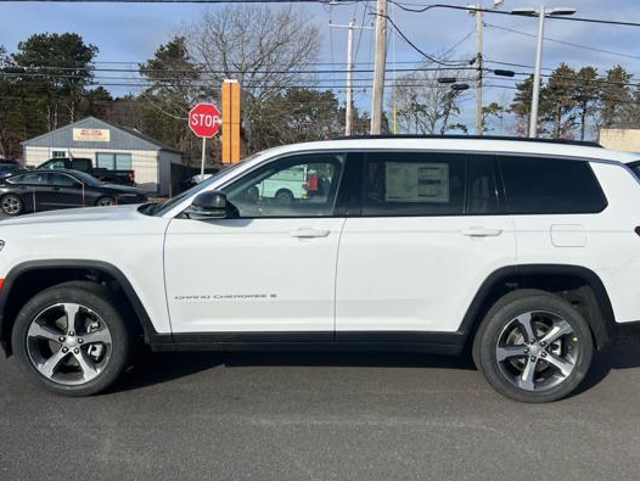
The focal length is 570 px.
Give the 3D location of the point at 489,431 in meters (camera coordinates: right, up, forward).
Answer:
(1.09, -1.22, 3.61)

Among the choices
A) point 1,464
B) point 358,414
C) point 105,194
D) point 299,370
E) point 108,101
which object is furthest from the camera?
point 108,101

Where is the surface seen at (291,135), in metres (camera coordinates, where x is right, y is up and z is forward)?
(-2.06, 7.50, 40.98)

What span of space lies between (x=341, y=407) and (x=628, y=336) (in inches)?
82.5

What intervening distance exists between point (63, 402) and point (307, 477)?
1.94 metres

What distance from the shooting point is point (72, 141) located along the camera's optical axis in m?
38.2

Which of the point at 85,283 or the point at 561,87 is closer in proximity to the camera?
the point at 85,283

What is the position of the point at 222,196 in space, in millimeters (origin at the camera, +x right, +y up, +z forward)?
(-642, 286, 3729)

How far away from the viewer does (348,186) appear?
3.95 m

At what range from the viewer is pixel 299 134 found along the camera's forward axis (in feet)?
140

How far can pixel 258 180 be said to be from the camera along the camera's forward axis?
398cm

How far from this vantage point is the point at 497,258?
3.88m

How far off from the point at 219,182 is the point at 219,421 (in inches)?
64.2

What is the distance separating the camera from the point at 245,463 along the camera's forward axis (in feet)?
10.5

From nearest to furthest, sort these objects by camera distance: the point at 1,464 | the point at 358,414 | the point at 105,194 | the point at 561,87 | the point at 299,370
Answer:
the point at 1,464, the point at 358,414, the point at 299,370, the point at 105,194, the point at 561,87

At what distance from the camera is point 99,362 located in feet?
13.2

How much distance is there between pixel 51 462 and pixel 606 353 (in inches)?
182

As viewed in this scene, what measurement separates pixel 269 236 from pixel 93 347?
1.50m

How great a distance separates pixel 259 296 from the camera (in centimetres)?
385

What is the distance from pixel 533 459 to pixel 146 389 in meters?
2.71

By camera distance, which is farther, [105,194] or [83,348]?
[105,194]

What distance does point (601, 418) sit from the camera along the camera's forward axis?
384 centimetres
